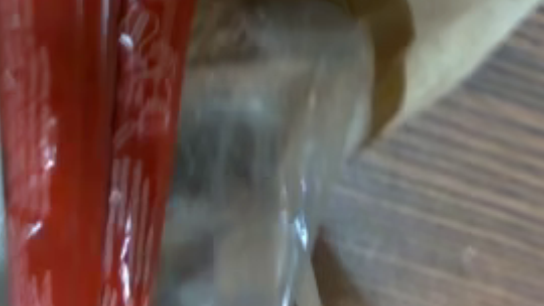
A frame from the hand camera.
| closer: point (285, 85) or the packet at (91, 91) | packet at (91, 91) |
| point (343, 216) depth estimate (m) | 0.150 |
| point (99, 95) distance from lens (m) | 0.096 |
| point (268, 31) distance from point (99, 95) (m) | 0.033 |
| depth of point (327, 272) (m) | 0.158 |
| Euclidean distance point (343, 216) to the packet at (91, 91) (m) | 0.073 |
